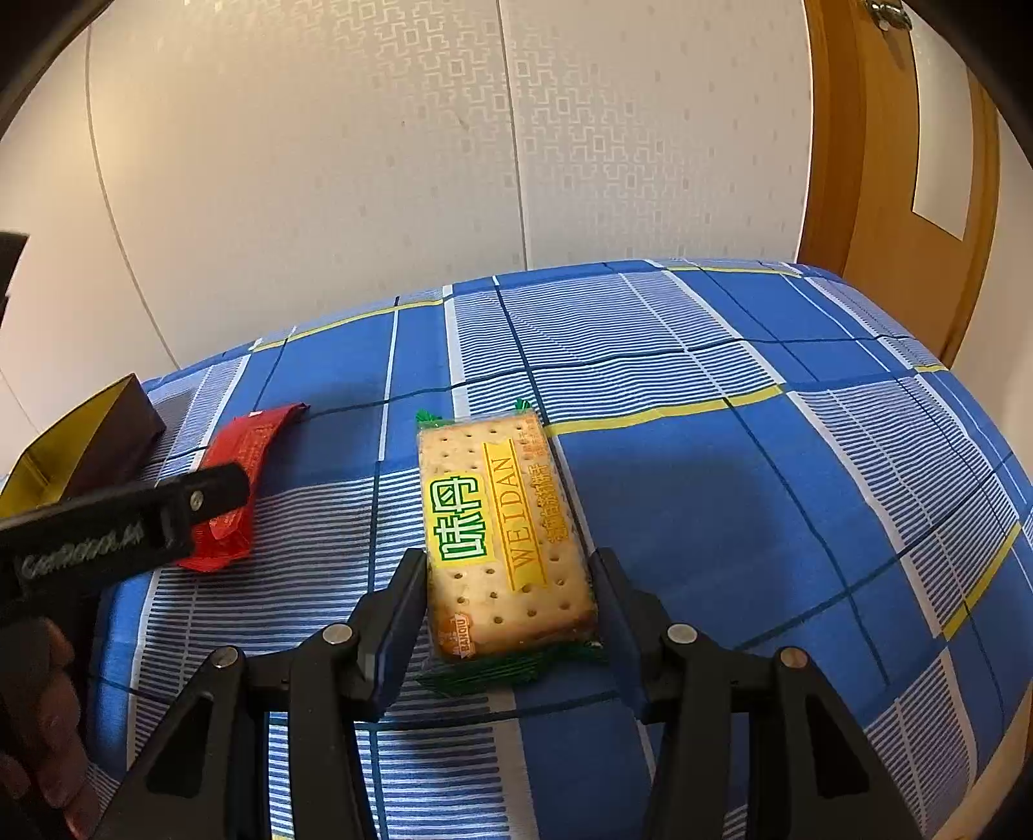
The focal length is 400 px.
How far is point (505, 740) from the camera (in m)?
0.093
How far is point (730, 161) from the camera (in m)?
0.281
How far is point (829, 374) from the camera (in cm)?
18.8
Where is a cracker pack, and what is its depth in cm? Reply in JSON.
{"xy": [500, 535], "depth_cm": 12.0}
